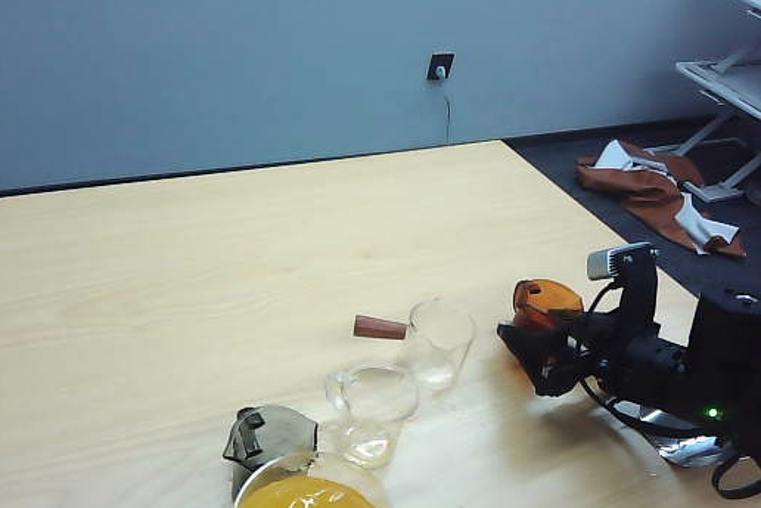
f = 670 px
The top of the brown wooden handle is 0.05 metres above the work surface.
